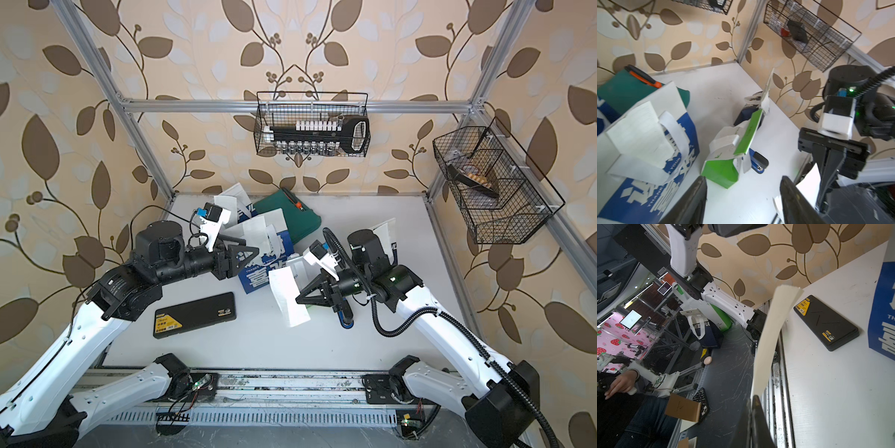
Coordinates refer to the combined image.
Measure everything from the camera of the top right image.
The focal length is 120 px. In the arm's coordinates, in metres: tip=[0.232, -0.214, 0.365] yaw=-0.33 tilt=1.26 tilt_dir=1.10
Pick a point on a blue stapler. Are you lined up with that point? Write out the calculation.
Blue stapler: at (759, 162)
Going straight down, the gripper lands at: (692, 222)
Gap right in the picture ≈ 0.188 m
Gap up in the picture ≈ 0.160 m
Picture right, in the arm's axes = (cos(yaw), sin(yaw)) = (cos(-0.33), sin(-0.33)) = (0.946, -0.324)
Picture up, in the arm's axes = (-sin(yaw), cos(yaw)) = (0.324, 0.946)
Move = gap right × picture right + gap up × picture up = 0.188 × (0.946, -0.324) + 0.160 × (0.324, 0.946) = (0.230, 0.090) m
Goal = tip + move = (0.232, -0.214) + (0.230, 0.090) = (0.462, -0.124) m
Distance to move = √(0.230² + 0.090²) = 0.247 m
Lined up (within 0.02 m)? 0.247 ≥ 0.02, so no
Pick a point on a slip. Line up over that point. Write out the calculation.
Slip: at (642, 131)
Going straight down, the gripper lands at: (692, 222)
Gap right in the picture ≈ -0.127 m
Gap up in the picture ≈ 0.091 m
Picture right, in the arm's axes = (cos(yaw), sin(yaw)) = (cos(-0.33), sin(-0.33)) = (0.946, -0.324)
Picture up, in the arm's axes = (-sin(yaw), cos(yaw)) = (0.324, 0.946)
Move = gap right × picture right + gap up × picture up = -0.127 × (0.946, -0.324) + 0.091 × (0.324, 0.946) = (-0.091, 0.127) m
Goal = tip + move = (0.232, -0.214) + (-0.091, 0.127) = (0.141, -0.087) m
Distance to move = √((-0.091)² + 0.127²) = 0.156 m
Lined up to begin with (within 0.02 m)? 0.156 ≥ 0.02, so no
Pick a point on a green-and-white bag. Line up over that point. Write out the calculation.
Green-and-white bag: at (726, 166)
Going straight down, the gripper lands at: (692, 222)
Gap right in the picture ≈ 0.043 m
Gap up in the picture ≈ 0.097 m
Picture right, in the arm's axes = (cos(yaw), sin(yaw)) = (cos(-0.33), sin(-0.33)) = (0.946, -0.324)
Picture up, in the arm's axes = (-sin(yaw), cos(yaw)) = (0.324, 0.946)
Move = gap right × picture right + gap up × picture up = 0.043 × (0.946, -0.324) + 0.097 × (0.324, 0.946) = (0.072, 0.078) m
Goal = tip + move = (0.232, -0.214) + (0.072, 0.078) = (0.304, -0.136) m
Distance to move = √(0.072² + 0.078²) = 0.106 m
Lined up to begin with (within 0.02 m)? 0.106 ≥ 0.02, so no
